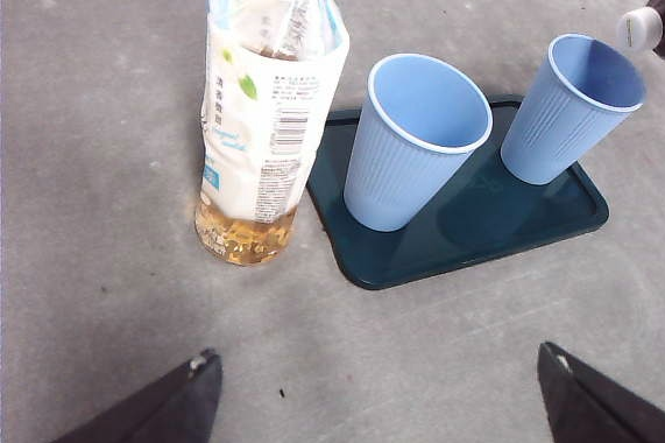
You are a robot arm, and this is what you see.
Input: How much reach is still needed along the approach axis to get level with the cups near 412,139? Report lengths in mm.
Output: 197 mm or so.
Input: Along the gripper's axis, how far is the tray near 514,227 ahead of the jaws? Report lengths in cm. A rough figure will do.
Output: 31 cm in the pointing direction.
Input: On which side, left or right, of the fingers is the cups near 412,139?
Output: That's right.
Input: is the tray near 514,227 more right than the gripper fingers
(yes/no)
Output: Yes
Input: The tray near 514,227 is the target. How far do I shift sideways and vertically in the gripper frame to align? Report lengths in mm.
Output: It's 109 mm to the right and 78 mm down.
